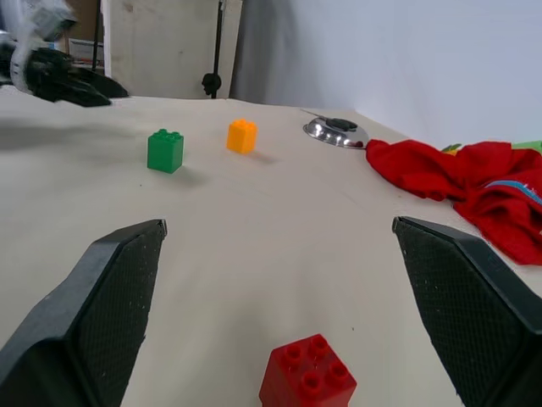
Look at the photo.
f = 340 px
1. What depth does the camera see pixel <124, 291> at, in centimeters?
7.3 cm.
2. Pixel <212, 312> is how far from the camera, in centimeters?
22.3 cm.
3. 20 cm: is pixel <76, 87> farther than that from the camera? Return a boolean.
True
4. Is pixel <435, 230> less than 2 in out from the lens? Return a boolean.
False
